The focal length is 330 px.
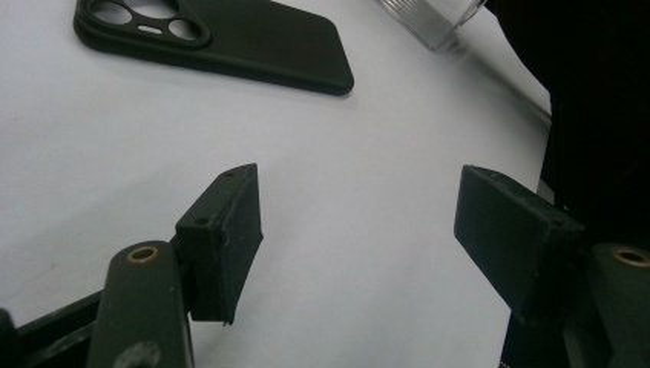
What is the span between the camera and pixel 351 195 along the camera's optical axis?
19.8 cm

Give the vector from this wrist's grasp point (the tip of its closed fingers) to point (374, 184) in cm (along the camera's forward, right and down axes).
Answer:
(9.9, 2.2, -0.2)

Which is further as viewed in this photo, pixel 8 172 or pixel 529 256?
pixel 8 172

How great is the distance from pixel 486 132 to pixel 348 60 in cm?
14.7

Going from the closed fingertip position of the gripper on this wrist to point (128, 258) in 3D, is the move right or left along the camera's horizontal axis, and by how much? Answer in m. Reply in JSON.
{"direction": "left", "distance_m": 0.051}

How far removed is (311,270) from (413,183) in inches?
4.02

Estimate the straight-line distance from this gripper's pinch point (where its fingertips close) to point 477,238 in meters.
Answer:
0.040

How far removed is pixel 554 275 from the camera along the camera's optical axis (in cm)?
7.4

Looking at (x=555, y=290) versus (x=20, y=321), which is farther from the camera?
(x=20, y=321)

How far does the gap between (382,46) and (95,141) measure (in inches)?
9.48

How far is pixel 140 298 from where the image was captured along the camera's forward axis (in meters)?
0.057

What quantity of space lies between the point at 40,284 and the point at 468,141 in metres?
0.290

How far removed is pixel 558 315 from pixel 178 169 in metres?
0.153

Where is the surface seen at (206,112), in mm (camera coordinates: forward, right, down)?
(181, -65, -39)

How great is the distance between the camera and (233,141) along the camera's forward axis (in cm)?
18.0

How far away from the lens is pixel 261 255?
0.512ft

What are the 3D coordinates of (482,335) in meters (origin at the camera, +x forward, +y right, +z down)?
(0.191, 0.090, 0.087)

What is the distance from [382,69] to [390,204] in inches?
5.18

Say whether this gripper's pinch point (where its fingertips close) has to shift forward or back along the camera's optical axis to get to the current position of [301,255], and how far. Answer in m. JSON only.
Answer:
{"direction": "forward", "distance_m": 0.053}

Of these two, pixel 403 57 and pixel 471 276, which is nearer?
pixel 471 276

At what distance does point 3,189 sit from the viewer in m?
0.124

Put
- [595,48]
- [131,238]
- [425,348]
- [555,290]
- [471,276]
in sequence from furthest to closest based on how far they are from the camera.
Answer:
1. [595,48]
2. [471,276]
3. [425,348]
4. [131,238]
5. [555,290]

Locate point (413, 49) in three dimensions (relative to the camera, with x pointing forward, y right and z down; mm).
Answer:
(321, 85, -130)

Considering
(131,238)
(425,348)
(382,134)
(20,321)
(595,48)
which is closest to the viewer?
(20,321)

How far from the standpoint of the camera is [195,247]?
7.0 cm

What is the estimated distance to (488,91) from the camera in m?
0.351

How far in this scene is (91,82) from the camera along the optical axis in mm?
160
